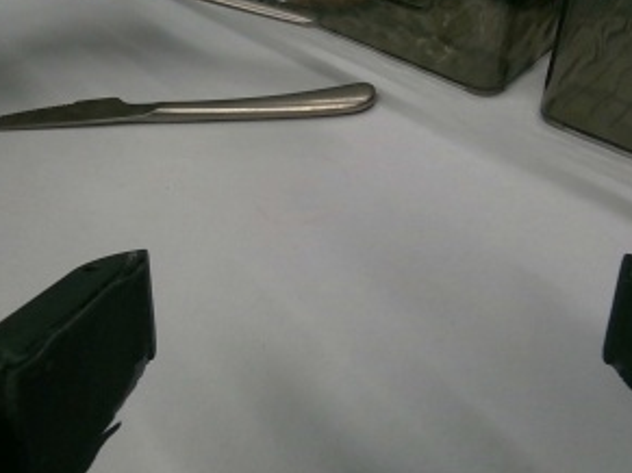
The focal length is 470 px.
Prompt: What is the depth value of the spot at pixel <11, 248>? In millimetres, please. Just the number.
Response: 201

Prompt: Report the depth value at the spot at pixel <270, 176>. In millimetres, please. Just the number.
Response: 200

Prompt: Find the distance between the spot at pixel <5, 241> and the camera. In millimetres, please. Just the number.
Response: 204

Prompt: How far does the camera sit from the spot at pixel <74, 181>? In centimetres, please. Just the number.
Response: 22.1

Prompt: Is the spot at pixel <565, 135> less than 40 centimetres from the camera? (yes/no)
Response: Yes.

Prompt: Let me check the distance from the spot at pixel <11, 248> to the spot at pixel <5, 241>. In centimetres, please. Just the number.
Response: 0.6

